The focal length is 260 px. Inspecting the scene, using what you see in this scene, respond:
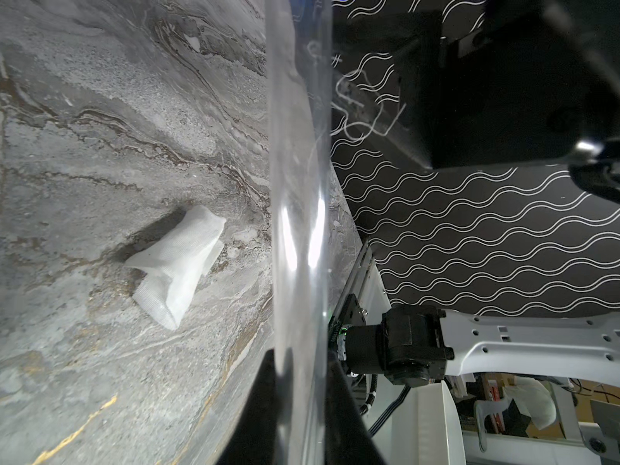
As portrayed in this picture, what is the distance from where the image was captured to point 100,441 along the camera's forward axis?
153 mm

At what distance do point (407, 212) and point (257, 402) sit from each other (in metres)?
0.589

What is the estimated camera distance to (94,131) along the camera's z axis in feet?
0.590

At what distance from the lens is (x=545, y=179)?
0.485 metres

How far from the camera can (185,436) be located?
194 millimetres

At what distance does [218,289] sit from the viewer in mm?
245

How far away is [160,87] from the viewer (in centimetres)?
23.5

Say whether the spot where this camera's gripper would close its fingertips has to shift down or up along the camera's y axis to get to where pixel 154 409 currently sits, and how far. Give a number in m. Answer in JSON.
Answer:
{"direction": "down", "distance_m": 0.067}

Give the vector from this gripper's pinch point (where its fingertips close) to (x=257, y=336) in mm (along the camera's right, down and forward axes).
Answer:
(-53, 56, 179)

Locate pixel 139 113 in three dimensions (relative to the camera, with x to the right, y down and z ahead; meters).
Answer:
(-0.144, -0.094, 0.212)

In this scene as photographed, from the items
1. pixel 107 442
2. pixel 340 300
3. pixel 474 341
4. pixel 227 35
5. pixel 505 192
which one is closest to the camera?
pixel 107 442

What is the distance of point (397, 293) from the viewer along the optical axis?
2.246 feet

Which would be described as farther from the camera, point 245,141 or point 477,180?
point 477,180

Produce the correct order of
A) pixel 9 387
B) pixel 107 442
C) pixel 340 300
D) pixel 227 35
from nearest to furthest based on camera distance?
pixel 9 387 < pixel 107 442 < pixel 227 35 < pixel 340 300

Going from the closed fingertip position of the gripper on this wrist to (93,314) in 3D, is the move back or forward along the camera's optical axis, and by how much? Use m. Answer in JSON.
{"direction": "forward", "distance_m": 0.063}

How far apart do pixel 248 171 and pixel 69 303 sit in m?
0.214

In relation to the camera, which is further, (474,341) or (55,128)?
(474,341)

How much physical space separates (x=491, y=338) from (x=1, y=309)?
410 millimetres

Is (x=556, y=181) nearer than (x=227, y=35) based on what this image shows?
No

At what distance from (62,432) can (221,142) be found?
24.8 cm

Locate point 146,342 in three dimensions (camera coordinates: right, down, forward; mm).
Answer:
(-115, 72, 184)

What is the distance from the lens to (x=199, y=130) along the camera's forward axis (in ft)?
0.869

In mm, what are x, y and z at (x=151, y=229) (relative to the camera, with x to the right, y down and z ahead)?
(-125, -3, 202)

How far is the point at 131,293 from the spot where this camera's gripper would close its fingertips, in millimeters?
149

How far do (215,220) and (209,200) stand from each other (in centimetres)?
2.1

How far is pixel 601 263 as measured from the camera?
498 mm

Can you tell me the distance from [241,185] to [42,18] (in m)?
0.191
